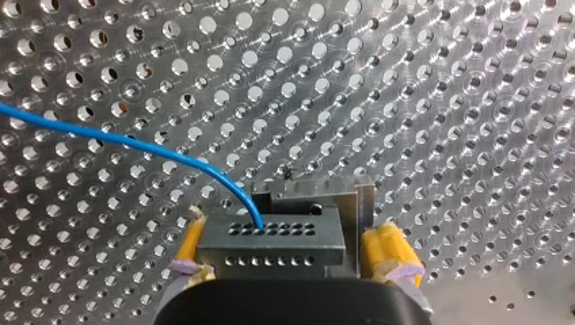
Operator: Estimate how far from the lens the dark connector at pixel 271,240 is.
Robot: 11.5 centimetres
Operator: Estimate how far from the lens the metal holder at pixel 312,190 is.
Robot: 12.9 centimetres
Operator: Estimate how far from the lens point 191,272 is.
Robot: 11.4 centimetres
Operator: Estimate how far from the lens point 280,25 is.
Robot: 22.7 centimetres
